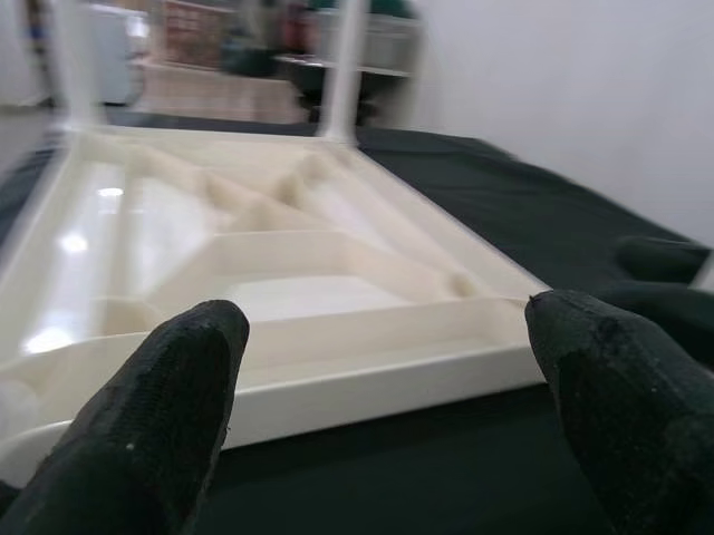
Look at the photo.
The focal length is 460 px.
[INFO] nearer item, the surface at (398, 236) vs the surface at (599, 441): The surface at (599, 441)
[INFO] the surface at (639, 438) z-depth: 6.5 centimetres
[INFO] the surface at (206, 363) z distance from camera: 7.9 centimetres
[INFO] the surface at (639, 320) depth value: 7.5 centimetres
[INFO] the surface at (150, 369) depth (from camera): 6.9 centimetres
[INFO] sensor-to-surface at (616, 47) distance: 78.9 centimetres
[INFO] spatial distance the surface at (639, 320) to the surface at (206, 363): 7.3 centimetres
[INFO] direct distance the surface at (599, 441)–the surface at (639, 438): 0.9 centimetres
